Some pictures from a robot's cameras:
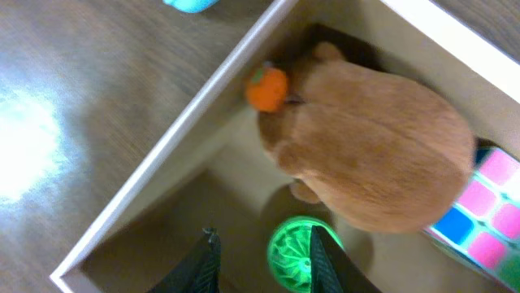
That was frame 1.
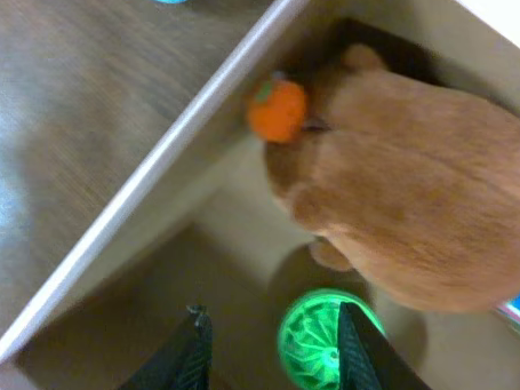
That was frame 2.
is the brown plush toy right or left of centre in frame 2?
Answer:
right
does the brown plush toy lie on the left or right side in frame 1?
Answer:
right
